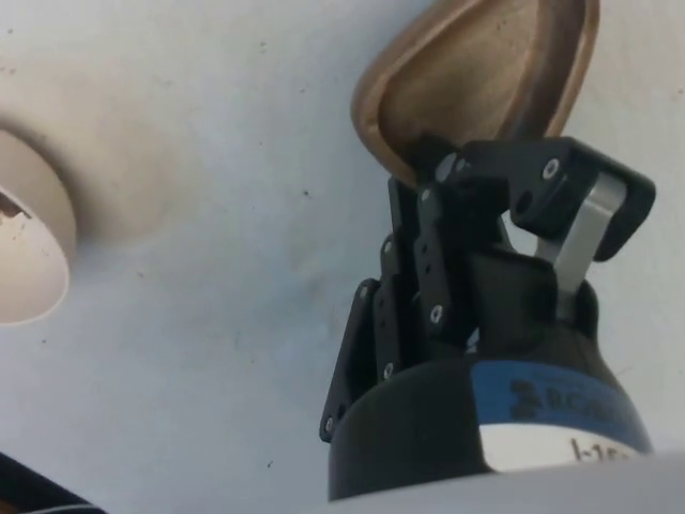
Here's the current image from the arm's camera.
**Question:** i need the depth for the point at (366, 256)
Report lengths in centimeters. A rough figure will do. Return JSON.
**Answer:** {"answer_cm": 37}

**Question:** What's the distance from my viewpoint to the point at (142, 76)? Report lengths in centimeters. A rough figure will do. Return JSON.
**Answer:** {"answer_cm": 30}

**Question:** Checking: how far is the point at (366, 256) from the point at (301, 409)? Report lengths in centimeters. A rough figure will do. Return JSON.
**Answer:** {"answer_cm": 18}

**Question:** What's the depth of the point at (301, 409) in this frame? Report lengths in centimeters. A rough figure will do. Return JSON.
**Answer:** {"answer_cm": 50}

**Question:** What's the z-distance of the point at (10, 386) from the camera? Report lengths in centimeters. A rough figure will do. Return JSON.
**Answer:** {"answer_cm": 51}

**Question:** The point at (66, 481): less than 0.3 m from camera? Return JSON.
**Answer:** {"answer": false}

